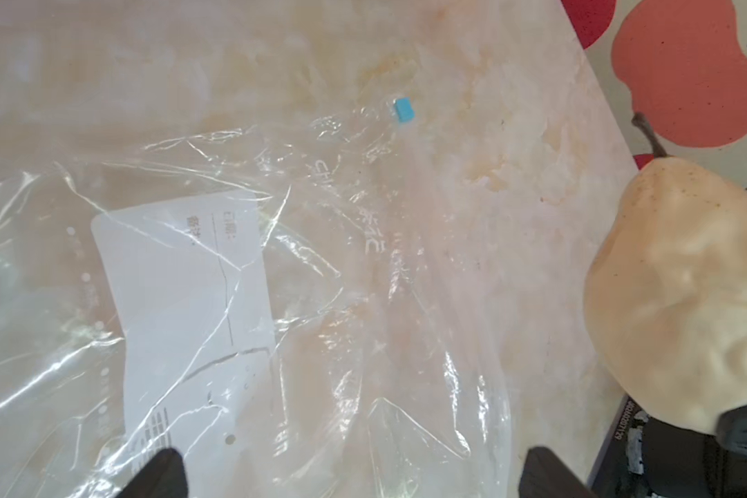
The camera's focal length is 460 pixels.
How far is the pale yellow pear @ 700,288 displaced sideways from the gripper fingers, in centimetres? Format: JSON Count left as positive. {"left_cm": -10.5}
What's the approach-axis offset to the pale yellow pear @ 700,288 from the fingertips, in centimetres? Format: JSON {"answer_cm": 5.4}
